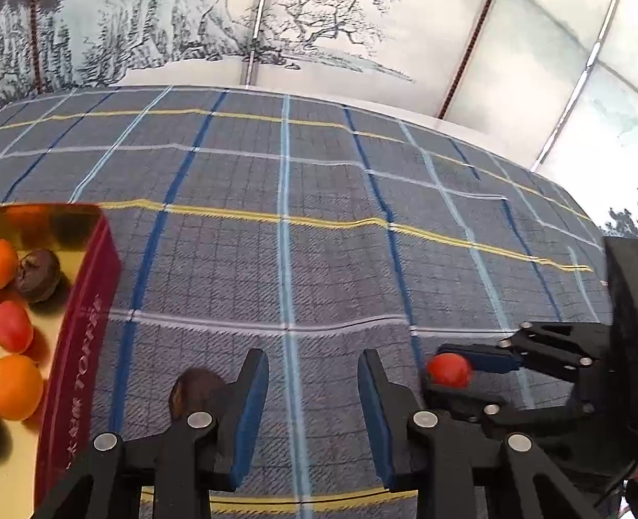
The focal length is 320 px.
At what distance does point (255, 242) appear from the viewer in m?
0.26

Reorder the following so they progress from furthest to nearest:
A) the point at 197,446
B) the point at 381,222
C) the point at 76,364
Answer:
the point at 381,222 > the point at 76,364 > the point at 197,446

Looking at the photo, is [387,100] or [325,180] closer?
[325,180]

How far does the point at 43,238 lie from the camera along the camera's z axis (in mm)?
182

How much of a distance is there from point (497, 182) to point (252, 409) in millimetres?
548

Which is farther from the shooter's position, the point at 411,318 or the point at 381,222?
the point at 381,222

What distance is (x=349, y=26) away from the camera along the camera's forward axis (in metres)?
0.57

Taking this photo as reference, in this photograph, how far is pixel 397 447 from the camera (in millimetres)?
69

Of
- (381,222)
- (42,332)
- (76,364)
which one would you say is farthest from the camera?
(381,222)

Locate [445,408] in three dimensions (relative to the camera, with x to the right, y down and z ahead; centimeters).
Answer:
(7.8, 9.0, 17.2)

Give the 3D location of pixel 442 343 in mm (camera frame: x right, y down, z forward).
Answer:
(95, 63, 229)

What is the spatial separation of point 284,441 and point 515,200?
50.4cm

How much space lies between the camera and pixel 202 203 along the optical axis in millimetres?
275

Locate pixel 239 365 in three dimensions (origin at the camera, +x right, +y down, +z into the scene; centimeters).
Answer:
(-4.8, 6.3, 18.3)

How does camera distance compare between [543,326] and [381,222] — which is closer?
[543,326]

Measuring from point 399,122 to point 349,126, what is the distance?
0.442 feet

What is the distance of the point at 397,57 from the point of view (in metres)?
0.63

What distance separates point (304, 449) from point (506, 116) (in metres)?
1.00

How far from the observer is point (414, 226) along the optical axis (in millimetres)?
323

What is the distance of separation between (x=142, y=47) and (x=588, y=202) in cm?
136.4

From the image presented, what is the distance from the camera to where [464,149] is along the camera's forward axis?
0.55 metres

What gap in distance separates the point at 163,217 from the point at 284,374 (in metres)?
0.17

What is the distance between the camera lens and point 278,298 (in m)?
0.22
